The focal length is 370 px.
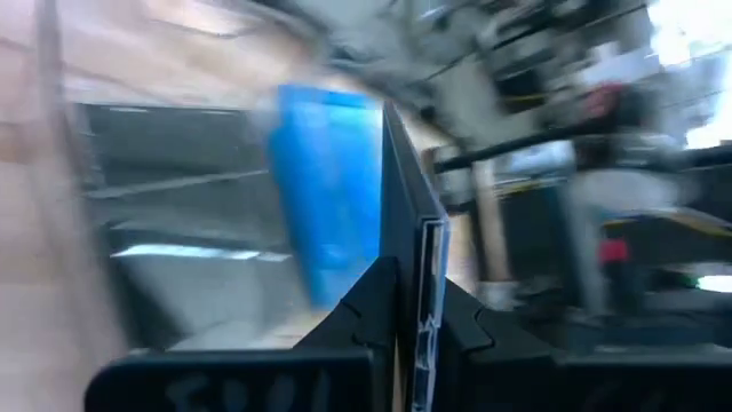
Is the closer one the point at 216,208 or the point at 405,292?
the point at 405,292

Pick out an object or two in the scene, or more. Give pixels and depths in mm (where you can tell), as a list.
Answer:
- held case (403, 196)
- grey jewel case (414, 300): 68 mm
- blue cases (326, 182)

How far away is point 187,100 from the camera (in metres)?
0.340

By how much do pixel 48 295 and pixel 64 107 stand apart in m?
0.125

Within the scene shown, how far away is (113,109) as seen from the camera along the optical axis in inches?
10.88

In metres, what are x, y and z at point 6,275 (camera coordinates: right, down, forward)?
(-0.202, 0.037, 0.204)

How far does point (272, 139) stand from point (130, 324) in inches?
8.77

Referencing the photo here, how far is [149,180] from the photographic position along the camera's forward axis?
285 millimetres

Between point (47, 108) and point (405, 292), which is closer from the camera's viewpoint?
point (405, 292)

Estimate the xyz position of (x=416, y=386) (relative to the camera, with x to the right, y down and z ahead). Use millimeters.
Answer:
(9, 34, 71)

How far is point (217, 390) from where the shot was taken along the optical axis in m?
0.035

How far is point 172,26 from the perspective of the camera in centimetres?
34.3

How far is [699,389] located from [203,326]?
1.052 ft

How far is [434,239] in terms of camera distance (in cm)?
6.3

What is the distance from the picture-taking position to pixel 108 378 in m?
0.035

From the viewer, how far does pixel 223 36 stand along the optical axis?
397 mm

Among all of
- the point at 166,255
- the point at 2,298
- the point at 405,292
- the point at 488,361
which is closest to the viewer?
the point at 488,361

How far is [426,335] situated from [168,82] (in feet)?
1.139
